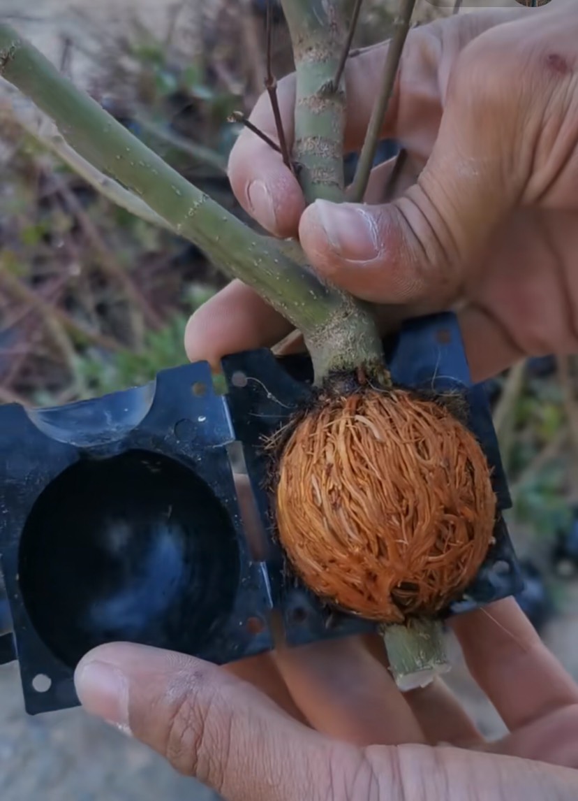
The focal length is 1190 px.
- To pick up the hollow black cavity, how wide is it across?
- 4.8cm
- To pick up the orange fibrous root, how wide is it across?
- 5.0cm
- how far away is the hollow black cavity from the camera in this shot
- 26.6cm
